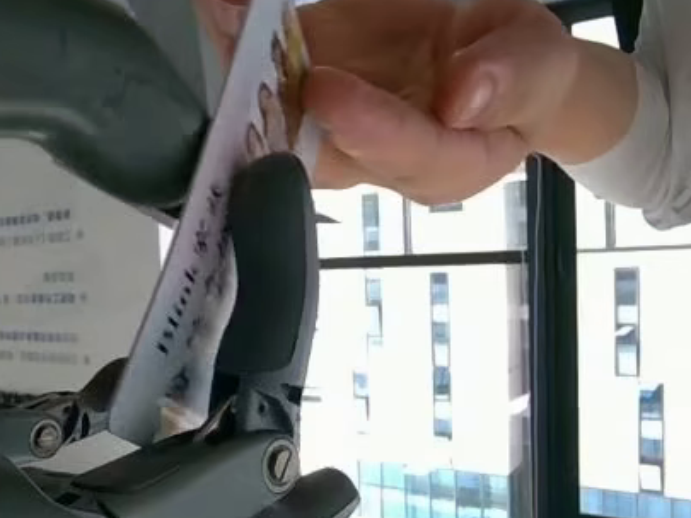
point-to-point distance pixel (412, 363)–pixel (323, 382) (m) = 0.50
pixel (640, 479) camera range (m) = 3.15
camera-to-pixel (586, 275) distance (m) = 3.29
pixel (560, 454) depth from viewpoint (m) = 3.24
